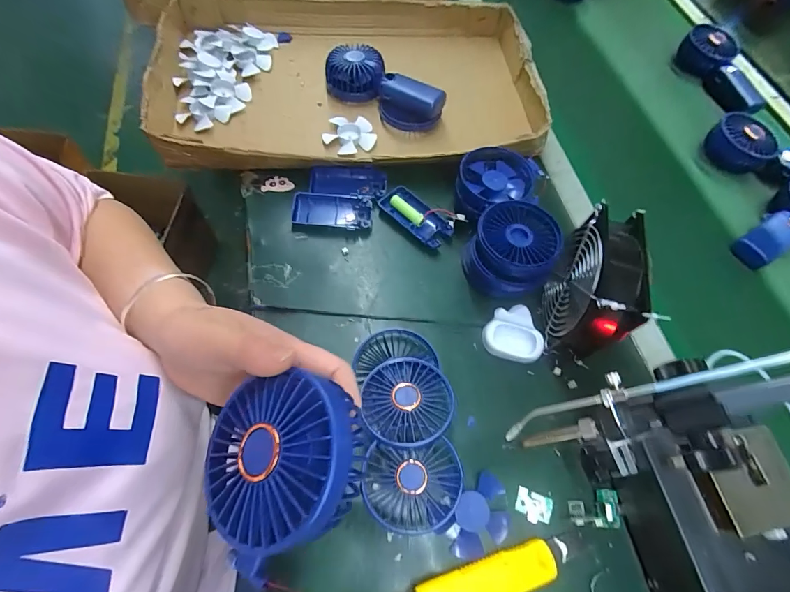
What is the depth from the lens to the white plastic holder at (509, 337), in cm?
42.7
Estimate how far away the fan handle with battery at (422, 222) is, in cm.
48.8
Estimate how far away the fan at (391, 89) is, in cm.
56.4
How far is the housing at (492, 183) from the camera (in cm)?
48.6
